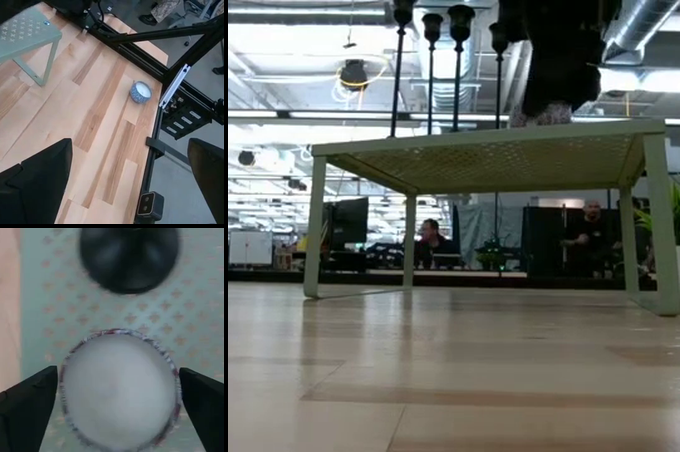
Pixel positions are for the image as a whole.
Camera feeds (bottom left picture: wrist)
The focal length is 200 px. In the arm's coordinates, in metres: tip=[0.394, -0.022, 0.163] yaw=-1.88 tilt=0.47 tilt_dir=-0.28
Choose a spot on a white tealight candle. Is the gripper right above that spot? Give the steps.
White tealight candle: at (117, 391)
Spot straight below the gripper: (119, 375)
Error right in the image ≈ -0.002 m
Error up in the image ≈ -0.007 m
Image right, in the arm's axes = (cos(yaw), sin(yaw)) = (cos(-1.88), sin(-1.88)) = (-0.304, -0.953)
Image up, in the arm's axes = (-sin(yaw), cos(yaw)) = (0.953, -0.304)
Move = error right × image right + error up × image up = -0.002 × (-0.304, -0.953) + (-0.007) × (0.953, -0.304) = (-0.006, 0.004) m
Goal = tip + move = (0.394, -0.022) + (-0.006, 0.004) = (0.388, -0.018) m
Length of the move = √((-0.006)² + 0.004²) = 0.007 m
Lined up (within 0.02 m)? 0.007 < 0.02, so yes
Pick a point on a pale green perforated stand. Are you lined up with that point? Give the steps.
Pale green perforated stand: at (199, 315)
Spot straight below the gripper: (119, 375)
Error right in the image ≈ 0.056 m
Error up in the image ≈ 0.038 m
Image right, in the arm's axes = (cos(yaw), sin(yaw)) = (cos(-1.88), sin(-1.88)) = (-0.304, -0.953)
Image up, in the arm's axes = (-sin(yaw), cos(yaw)) = (0.953, -0.304)
Move = error right × image right + error up × image up = 0.056 × (-0.304, -0.953) + 0.038 × (0.953, -0.304) = (0.019, -0.065) m
Goal = tip + move = (0.394, -0.022) + (0.019, -0.065) = (0.413, -0.087) m
Length of the move = √(0.019² + (-0.065)²) = 0.068 m
Lined up (within 0.02 m)? 0.068 ≥ 0.02, so no
